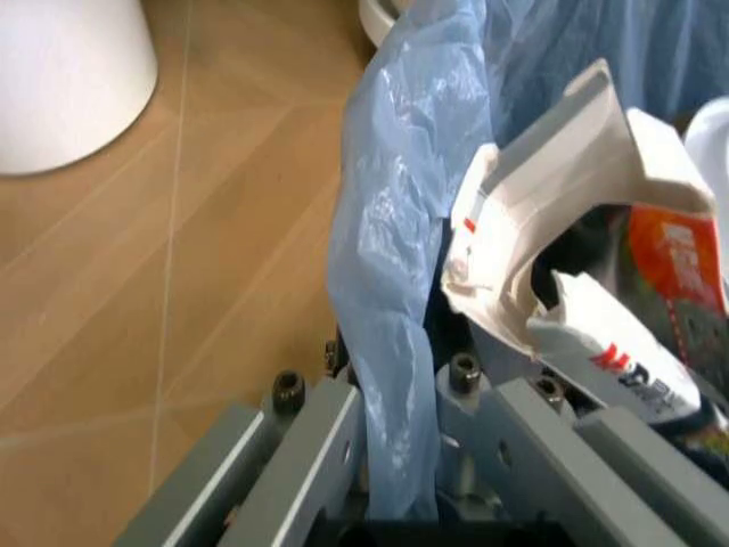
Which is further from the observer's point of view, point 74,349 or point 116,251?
point 116,251

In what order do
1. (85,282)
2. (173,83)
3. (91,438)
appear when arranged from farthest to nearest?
(173,83) > (85,282) > (91,438)

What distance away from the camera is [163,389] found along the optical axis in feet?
1.491

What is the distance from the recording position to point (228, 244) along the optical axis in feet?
1.789

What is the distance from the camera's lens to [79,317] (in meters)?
0.485

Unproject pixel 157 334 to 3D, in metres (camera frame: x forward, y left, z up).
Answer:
(0.482, 0.268, -0.058)

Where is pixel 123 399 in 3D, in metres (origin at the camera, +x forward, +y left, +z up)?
(0.446, 0.290, -0.113)

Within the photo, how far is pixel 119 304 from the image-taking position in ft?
1.627

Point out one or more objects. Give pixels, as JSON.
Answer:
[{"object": "blue bag liner", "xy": [393, 284]}]

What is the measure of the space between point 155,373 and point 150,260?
0.133m

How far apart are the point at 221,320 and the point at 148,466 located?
0.498 ft

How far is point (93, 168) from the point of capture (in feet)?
1.932

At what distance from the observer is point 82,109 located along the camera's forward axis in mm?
547

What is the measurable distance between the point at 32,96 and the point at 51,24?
8.1 cm

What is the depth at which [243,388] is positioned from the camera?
0.462m

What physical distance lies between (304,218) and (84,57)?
351 mm

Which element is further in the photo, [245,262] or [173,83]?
[173,83]

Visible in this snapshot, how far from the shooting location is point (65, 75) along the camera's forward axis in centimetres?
51.0
